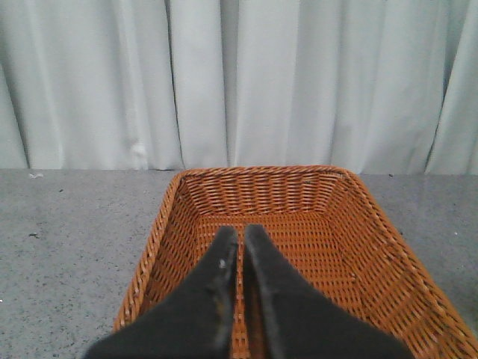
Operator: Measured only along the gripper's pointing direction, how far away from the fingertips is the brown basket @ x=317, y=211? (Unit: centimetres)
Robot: 35.2 centimetres
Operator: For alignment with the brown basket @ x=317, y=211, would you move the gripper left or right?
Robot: right
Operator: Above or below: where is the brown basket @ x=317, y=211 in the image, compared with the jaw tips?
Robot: above
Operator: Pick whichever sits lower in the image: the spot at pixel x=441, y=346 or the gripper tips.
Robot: the spot at pixel x=441, y=346
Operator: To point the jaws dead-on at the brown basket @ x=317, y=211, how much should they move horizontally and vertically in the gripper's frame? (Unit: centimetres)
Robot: right 11.3 centimetres; down 16.5 centimetres
